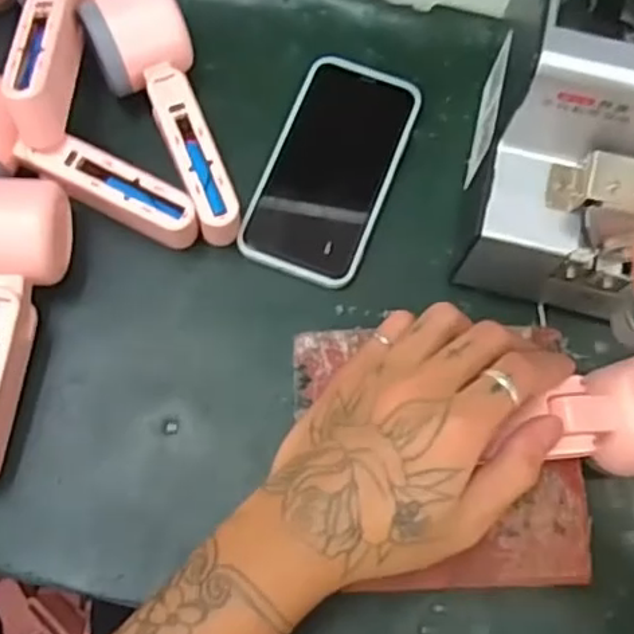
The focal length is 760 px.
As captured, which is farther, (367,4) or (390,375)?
(367,4)

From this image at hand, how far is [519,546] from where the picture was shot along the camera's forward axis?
0.383m

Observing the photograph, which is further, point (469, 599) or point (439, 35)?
point (439, 35)

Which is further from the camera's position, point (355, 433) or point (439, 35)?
point (439, 35)

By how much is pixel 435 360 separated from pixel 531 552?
113 mm

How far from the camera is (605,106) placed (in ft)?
1.159

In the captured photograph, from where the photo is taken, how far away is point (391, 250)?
1.497ft

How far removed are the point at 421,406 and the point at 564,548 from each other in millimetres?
115

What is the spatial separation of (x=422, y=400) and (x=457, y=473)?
0.113 ft

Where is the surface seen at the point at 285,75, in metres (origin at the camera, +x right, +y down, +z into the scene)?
(-0.021, -0.163, 0.510)

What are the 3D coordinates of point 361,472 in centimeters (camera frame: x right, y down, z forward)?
(2.0, 6.7, 33.5)

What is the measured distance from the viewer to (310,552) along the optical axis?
0.336 m

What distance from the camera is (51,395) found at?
17.26 inches

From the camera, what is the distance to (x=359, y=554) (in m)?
0.336

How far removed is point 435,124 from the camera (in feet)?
1.597

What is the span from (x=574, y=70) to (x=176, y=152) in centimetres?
21.9

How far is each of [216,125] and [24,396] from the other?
213 mm

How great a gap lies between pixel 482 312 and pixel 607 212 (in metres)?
0.109

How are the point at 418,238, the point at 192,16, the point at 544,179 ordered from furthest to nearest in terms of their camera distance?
the point at 192,16
the point at 418,238
the point at 544,179

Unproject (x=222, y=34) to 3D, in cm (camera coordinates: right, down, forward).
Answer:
(-6.4, -19.2, 51.0)

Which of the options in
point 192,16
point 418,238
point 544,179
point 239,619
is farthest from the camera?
point 192,16

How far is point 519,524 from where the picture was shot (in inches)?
15.15

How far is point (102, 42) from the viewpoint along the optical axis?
0.439 metres
